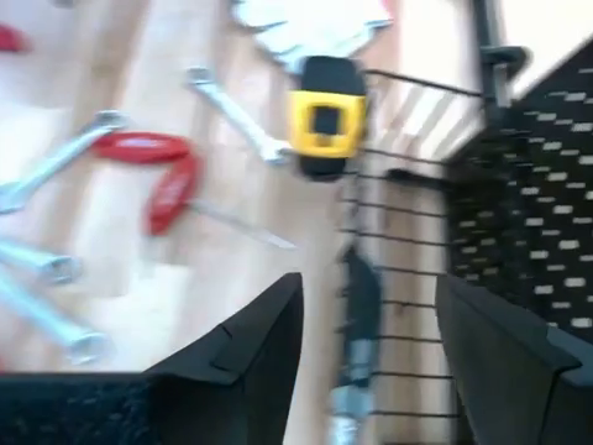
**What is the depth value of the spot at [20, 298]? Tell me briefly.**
From the viewpoint of this photo, the spot at [20, 298] is 30.0 cm away.

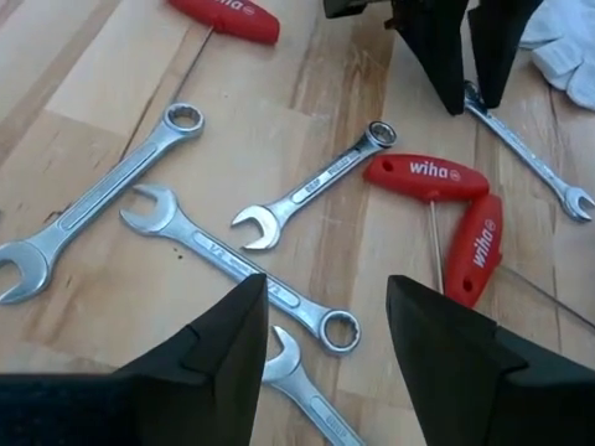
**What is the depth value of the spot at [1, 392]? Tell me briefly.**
From the viewpoint of this photo, the spot at [1, 392] is 3.4 cm away.

